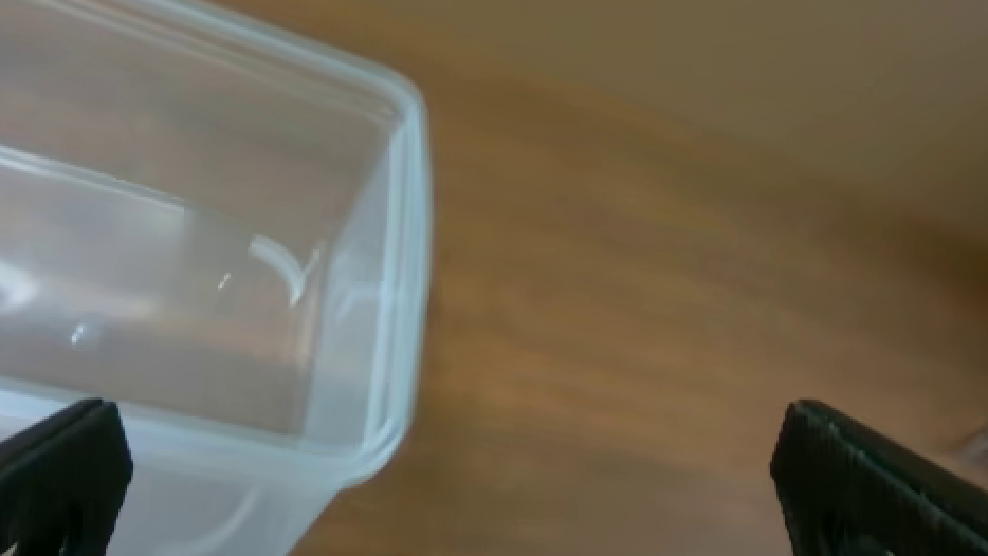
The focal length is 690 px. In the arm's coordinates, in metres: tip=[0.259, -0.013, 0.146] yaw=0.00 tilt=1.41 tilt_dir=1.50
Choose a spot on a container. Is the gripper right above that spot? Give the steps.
Container: pixel (104, 180)
Spot straight below the gripper: below the image
Offset right in the image ≈ -0.111 m
Offset up in the image ≈ 0.201 m
Image right, in the arm's axes = (cos(yaw), sin(yaw)) = (cos(0.00), sin(0.00)) = (1.000, 0.000)
Image up, in the arm's axes = (-sin(yaw), cos(yaw)) = (0.000, 1.000)
Move = offset right × image right + offset up × image up = -0.111 × (1.000, 0.000) + 0.201 × (0.000, 1.000) = (-0.111, 0.201) m
Target = tip + move = (0.259, -0.013) + (-0.111, 0.201) = (0.148, 0.188) m
Distance to move = √((-0.111)² + 0.201²) = 0.230 m
Lined up (within 0.02 m)? 0.230 ≥ 0.02, so no
